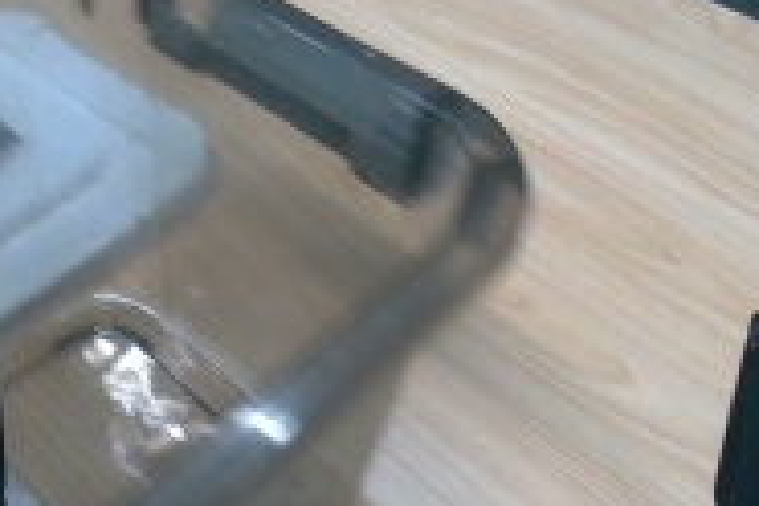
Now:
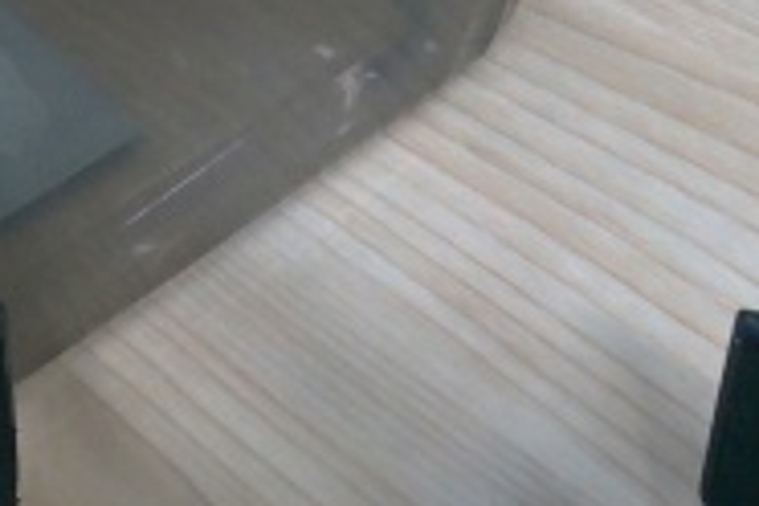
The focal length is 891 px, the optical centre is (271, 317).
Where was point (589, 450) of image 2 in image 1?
out of view
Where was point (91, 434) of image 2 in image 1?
out of view
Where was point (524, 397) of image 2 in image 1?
out of view
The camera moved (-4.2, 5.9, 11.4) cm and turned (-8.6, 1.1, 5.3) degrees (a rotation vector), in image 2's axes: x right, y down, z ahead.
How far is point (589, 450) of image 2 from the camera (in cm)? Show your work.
In image 1: out of view, so can't triangulate
Estimated depth: about 11.8 cm
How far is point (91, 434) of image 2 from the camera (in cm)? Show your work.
In image 1: out of view, so can't triangulate
Estimated depth: about 12.1 cm
